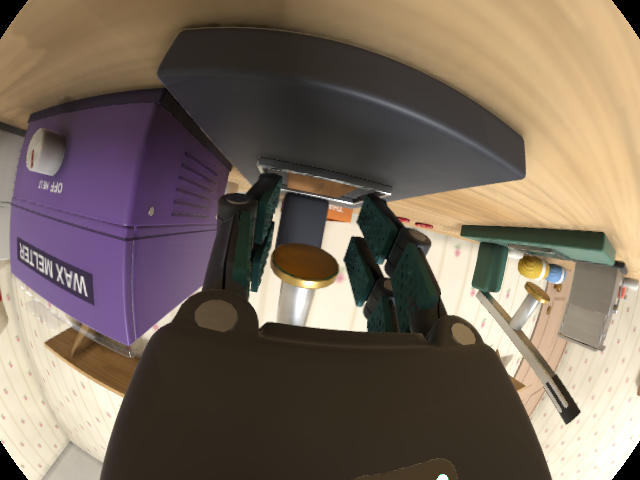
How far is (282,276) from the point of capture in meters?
0.136

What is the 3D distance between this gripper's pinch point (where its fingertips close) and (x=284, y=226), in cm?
11.2

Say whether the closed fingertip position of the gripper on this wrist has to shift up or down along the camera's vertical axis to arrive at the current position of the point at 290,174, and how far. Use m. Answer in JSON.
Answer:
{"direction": "up", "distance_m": 0.037}

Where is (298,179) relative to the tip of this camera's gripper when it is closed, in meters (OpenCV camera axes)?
(-0.012, -0.037, 0.017)

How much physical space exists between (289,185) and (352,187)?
5.8cm

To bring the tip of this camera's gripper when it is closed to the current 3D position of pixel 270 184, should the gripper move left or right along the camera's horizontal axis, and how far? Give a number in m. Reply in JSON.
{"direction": "left", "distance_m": 0.022}

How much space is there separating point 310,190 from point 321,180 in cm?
4.6

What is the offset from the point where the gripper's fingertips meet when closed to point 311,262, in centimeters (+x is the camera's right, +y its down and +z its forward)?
(-0.4, 1.8, 2.2)

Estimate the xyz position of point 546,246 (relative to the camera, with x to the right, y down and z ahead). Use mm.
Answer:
(264, 8, 171)

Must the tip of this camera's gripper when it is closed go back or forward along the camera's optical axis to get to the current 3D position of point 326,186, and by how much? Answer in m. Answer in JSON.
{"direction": "forward", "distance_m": 0.024}

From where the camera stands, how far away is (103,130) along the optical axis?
68 mm

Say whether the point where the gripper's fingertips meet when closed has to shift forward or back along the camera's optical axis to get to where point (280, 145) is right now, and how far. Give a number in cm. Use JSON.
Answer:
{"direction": "back", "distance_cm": 3.4}

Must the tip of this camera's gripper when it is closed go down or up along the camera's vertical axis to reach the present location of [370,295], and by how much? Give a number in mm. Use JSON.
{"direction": "down", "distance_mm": 32}

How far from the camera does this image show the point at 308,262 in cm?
15.0

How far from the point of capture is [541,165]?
0.232ft

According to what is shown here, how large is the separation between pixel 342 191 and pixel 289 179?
39 mm

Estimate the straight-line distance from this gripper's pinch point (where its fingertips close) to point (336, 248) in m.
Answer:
0.446

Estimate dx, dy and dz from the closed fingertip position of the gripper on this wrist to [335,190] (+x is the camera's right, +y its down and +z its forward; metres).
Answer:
(0.013, -0.032, 0.032)

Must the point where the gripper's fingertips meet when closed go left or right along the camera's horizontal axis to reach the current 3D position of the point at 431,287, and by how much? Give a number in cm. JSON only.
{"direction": "right", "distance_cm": 3.6}

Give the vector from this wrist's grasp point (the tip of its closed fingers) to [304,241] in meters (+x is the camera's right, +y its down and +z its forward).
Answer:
(-0.014, 0.005, 0.110)
